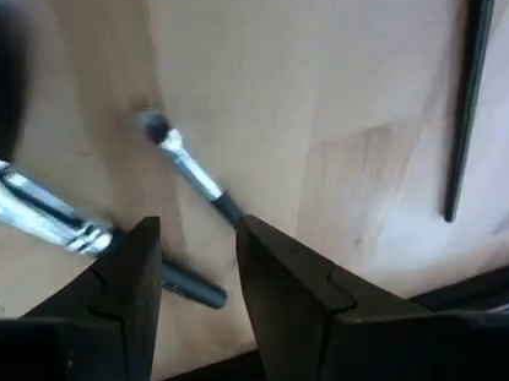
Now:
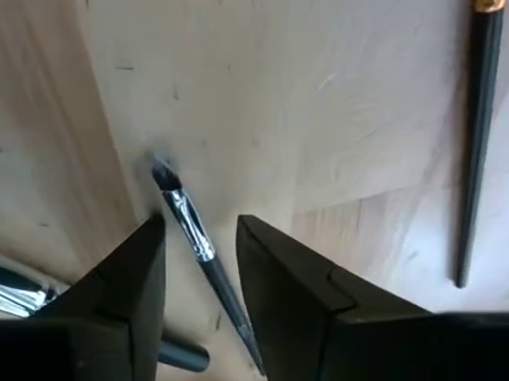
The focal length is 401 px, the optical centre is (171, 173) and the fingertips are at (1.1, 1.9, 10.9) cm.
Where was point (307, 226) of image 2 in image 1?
[321, 157]
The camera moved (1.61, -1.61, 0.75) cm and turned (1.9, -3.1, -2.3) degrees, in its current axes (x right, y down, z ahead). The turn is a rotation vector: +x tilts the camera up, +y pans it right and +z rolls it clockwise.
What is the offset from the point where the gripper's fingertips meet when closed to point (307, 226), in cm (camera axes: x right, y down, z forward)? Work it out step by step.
Match in image 1: (321, 157)
Lens distortion: small
Corrected for the turn = (321, 157) rotated by (-1.9, 3.1, 2.3) degrees = (346, 177)
Shift in y = 177 - 226 = -49 px
Pixels from centre = 177 - 173 = 4 px
Depth = (focal length * move down - pixels from centre * move ahead) / shift = (401 * (-1.61) - 4 * 0.75) / (-49) = (-645.61 - 3) / (-49) = -648.61 / (-49) = 13.2 cm
Right of the camera = (x - centre x) * depth / focal length = (307 - 171) * 13.2 / 401 = 4.5 cm
Down from the camera = (y - centre y) * depth / focal length = (226 - 173) * 13.2 / 401 = 1.7 cm
From the fingertips = (right, down, depth) - fingertips = (4.5, 1.7, 13.2) - (1.1, 1.9, 10.9) = (3.4, -0.2, 2.3) cm
Between the fingers? no
